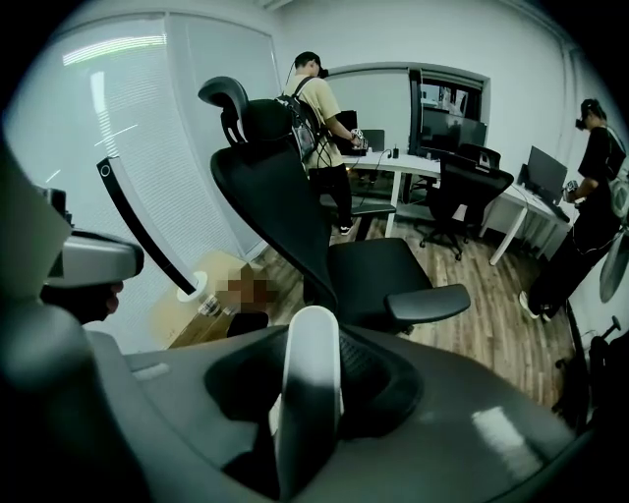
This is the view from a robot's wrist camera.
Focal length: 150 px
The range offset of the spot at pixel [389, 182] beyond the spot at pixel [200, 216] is 1679 mm.
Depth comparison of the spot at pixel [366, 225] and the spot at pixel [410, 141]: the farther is the spot at pixel [410, 141].
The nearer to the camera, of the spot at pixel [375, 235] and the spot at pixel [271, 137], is the spot at pixel [271, 137].
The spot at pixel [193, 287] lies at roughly 768 mm from the camera.
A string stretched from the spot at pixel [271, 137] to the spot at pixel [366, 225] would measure 647 mm.
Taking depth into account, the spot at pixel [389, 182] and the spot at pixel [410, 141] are 1359 mm apart.
